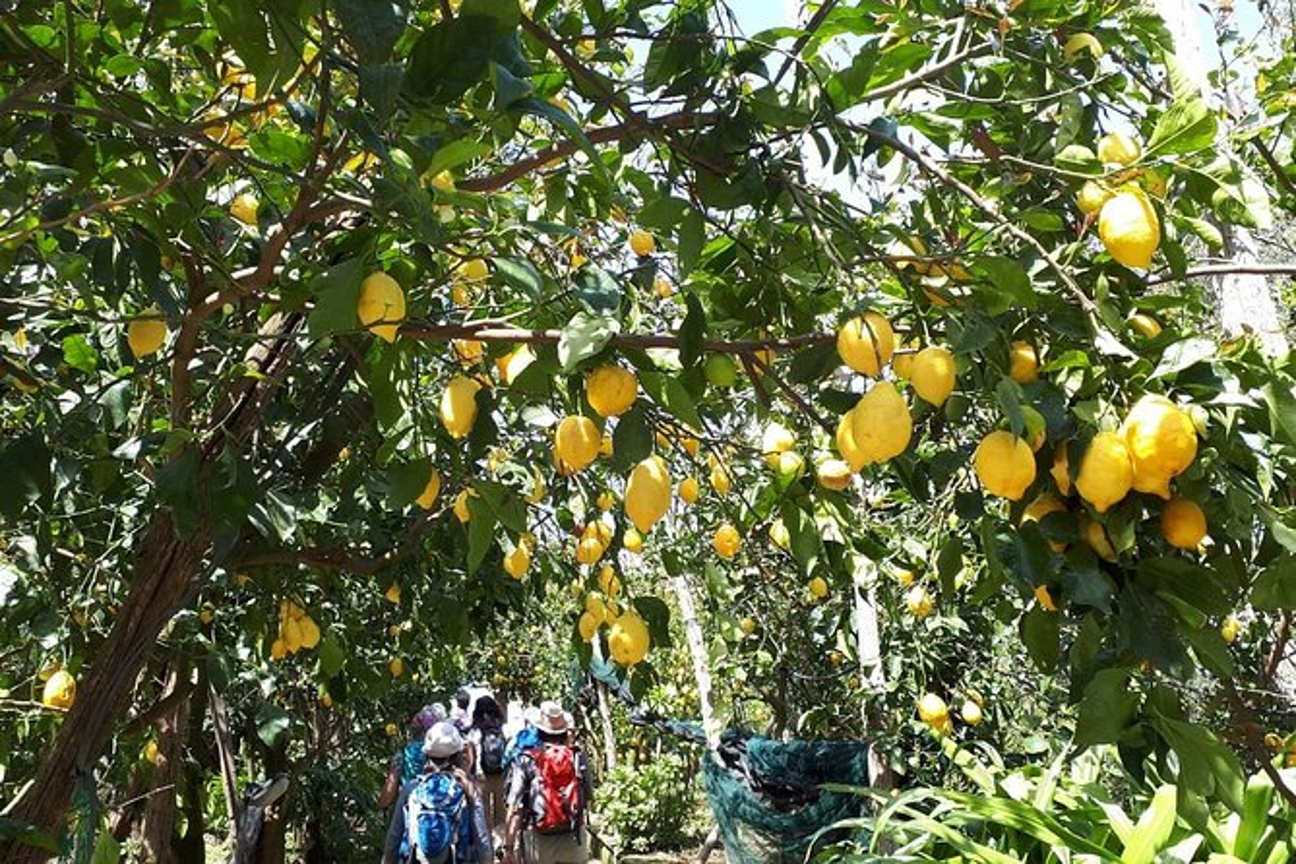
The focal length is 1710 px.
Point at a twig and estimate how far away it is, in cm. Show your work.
Position in the image: (981, 206)
Edge pixels: (839, 121), (1097, 307)
Apparent span = √((1097 - 839)² + (307 - 121)²) = 318 px
Actual span ≈ 35.0 cm
Depth = focal length × actual span / apparent span = 1710 × 35.0 / 318 = 188.2 cm
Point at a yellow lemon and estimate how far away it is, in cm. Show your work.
Position in the image: (1159, 442)
Edge pixels: (1159, 396), (1161, 496)
Apparent span = √((1161 - 1159)² + (496 - 396)²) = 100 px
Actual span ≈ 10.0 cm
Depth = focal length × actual span / apparent span = 1710 × 10.0 / 100 = 171.0 cm
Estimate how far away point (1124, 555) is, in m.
1.797
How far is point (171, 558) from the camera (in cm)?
229.0
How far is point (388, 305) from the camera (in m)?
1.786
